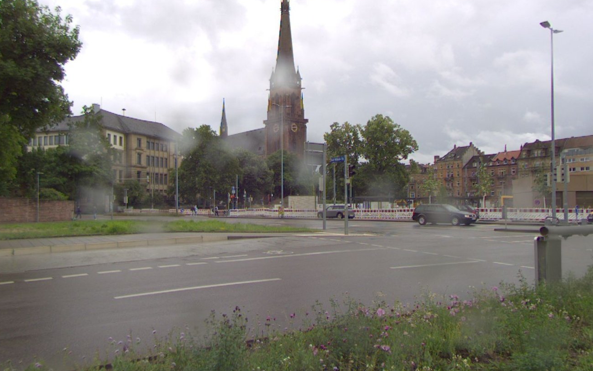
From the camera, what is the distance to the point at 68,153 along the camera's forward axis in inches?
2179

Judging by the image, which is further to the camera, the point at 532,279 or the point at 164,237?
the point at 164,237

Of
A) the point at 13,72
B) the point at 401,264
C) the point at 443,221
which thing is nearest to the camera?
the point at 401,264

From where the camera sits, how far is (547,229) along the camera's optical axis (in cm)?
621

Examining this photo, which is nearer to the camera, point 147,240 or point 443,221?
point 147,240

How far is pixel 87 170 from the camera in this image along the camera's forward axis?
55110 mm

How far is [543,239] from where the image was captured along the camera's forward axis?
6.32 metres

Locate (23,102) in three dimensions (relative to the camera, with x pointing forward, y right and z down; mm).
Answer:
(17980, -11692, -3408)

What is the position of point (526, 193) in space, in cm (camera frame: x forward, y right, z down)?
(5402, 2570, 89)

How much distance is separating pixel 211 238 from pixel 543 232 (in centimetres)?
1141

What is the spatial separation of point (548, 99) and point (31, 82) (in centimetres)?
3024

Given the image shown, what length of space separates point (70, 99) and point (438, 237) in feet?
182

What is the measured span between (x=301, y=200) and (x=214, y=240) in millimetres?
47427

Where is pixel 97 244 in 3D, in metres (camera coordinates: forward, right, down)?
(13.45, -6.28, 1.78)

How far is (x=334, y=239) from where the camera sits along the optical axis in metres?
15.2

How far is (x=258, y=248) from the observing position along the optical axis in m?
12.7

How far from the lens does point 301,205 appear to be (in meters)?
63.2

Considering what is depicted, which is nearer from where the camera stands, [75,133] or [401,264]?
[401,264]

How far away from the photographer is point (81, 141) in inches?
2337

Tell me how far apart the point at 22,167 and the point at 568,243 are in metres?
60.9

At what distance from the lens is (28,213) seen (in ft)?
132

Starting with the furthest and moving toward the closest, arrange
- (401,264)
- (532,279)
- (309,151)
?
(309,151), (401,264), (532,279)

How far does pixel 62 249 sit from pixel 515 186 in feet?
188
